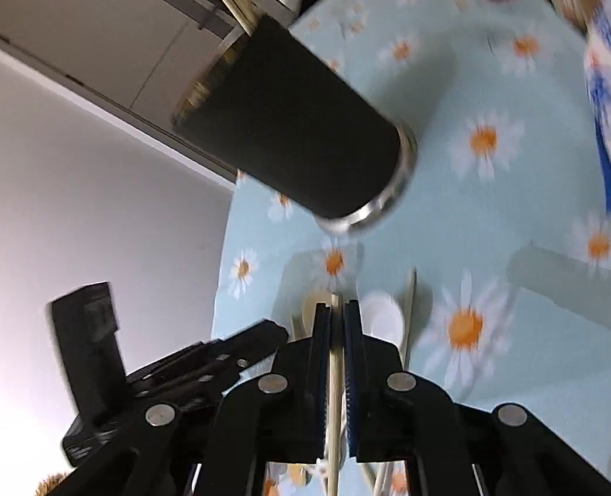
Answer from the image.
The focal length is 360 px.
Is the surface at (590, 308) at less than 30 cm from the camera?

Yep

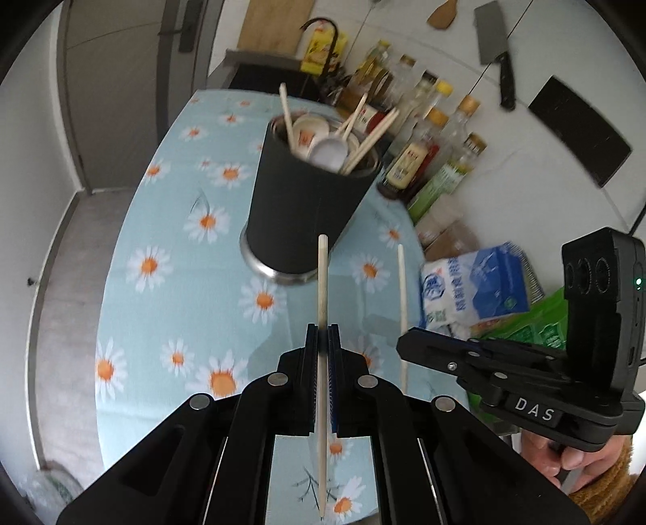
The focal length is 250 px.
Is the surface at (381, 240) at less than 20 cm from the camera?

Nope

